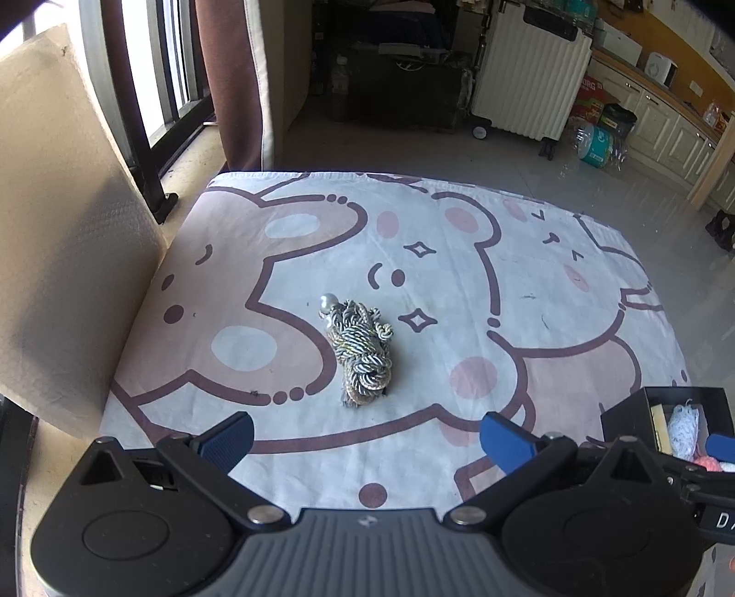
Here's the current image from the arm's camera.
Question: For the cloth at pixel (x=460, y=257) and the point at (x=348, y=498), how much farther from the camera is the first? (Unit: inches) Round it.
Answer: Roughly 6 inches.

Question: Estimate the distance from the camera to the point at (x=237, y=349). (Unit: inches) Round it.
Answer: Close to 12 inches.

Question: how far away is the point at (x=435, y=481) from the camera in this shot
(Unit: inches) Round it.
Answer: The depth is 10 inches.

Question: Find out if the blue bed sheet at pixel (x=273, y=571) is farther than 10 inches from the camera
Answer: No blue bed sheet in view, so I can't say.

